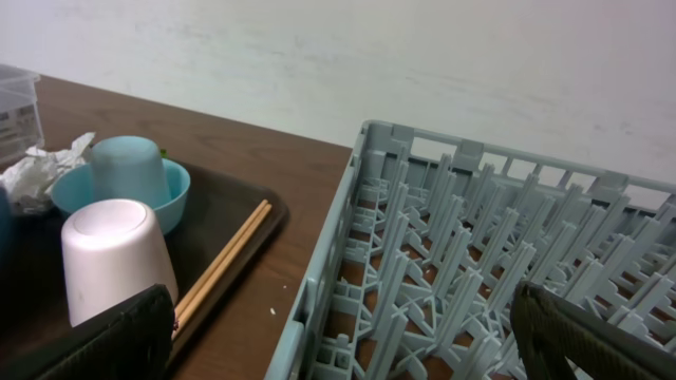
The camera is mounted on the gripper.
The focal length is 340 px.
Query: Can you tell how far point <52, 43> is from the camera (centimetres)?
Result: 65.8 cm
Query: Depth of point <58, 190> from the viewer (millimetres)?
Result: 304 mm
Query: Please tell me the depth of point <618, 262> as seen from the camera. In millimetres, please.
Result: 370 mm
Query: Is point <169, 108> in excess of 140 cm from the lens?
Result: no
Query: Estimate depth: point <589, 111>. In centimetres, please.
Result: 51.3 cm
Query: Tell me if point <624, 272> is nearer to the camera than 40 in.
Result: yes
